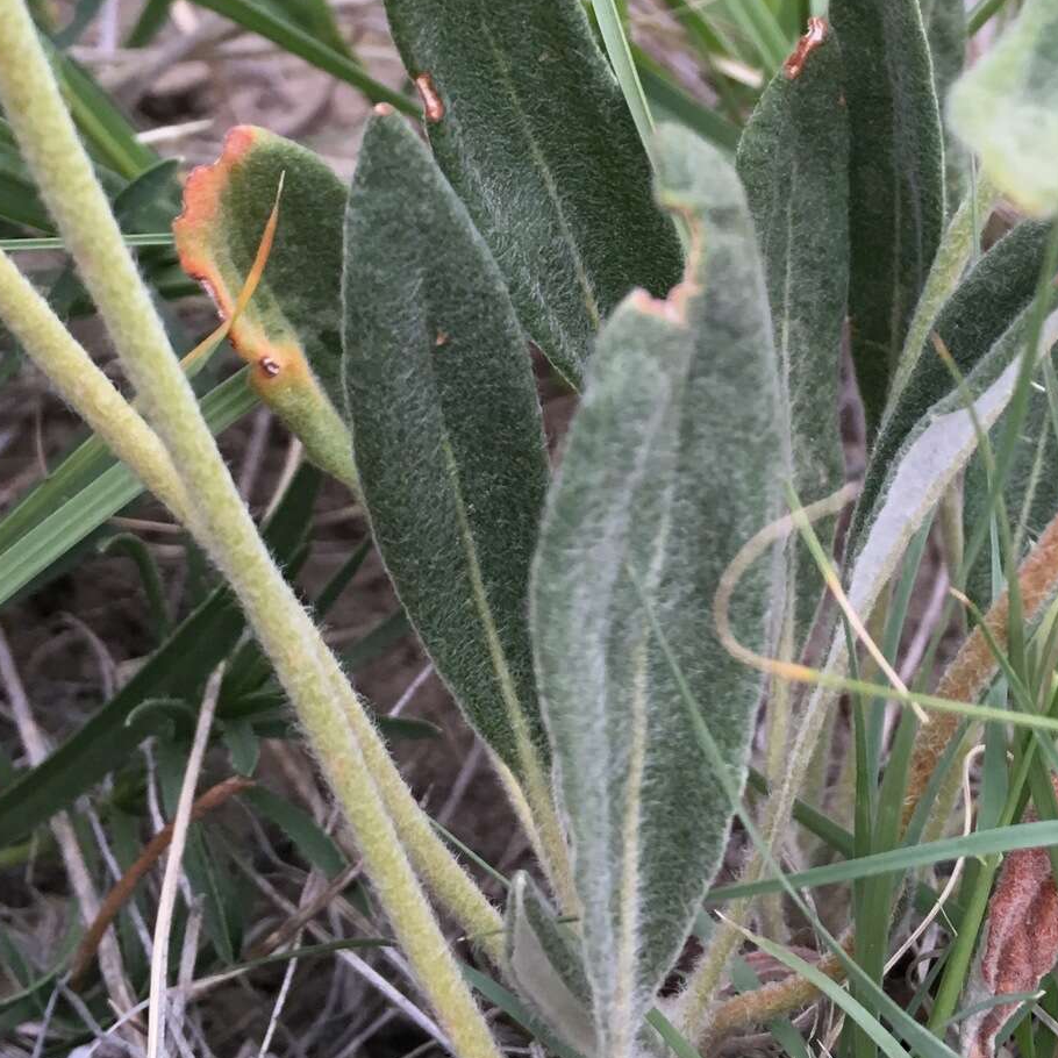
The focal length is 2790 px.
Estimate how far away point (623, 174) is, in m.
0.22
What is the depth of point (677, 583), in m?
0.18
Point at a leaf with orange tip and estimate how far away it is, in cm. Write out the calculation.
Pixel: (277, 280)
Endpoints: (240, 128), (349, 485)
Apparent span = √((349 − 240)² + (485 − 128)²) = 373 px
Physical span ≈ 2.8 cm
Distance from the camera = focal length × physical span ÷ apparent span = 2790 × 2.8 ÷ 373 = 20.9 cm
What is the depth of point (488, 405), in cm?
20.6
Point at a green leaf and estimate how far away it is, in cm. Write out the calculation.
Pixel: (660, 585)
Endpoints: (617, 1000), (703, 150)
Apparent span = √((703 − 617)² + (1000 − 150)²) = 854 px
Physical span ≈ 5.4 cm
Distance from the camera = focal length × physical span ÷ apparent span = 2790 × 5.4 ÷ 854 = 17.6 cm
